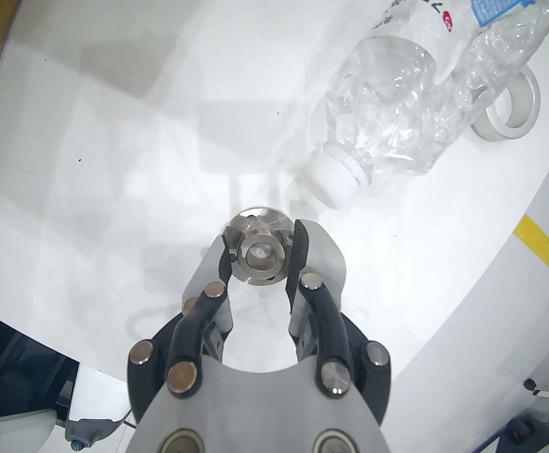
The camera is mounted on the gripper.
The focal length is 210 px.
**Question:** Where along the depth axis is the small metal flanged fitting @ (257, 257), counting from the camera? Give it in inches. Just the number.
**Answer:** 4.9

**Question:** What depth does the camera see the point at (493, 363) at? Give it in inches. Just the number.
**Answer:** 38.6

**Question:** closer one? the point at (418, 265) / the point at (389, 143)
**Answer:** point at (389, 143)

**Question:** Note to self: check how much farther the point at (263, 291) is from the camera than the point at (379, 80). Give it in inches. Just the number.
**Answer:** 2.8

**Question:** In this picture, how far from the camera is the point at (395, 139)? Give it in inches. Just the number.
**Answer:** 3.9

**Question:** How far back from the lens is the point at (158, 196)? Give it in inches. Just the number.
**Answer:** 5.5

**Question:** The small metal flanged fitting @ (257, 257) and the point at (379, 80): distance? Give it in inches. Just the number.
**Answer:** 4.2

